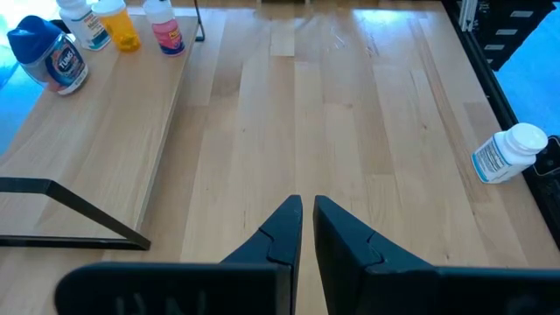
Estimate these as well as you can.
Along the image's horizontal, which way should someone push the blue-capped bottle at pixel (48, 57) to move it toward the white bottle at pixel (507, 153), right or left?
right
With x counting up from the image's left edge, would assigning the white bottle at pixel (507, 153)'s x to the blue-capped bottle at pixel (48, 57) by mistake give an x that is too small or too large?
too large
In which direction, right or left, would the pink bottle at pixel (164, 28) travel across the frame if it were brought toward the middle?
right
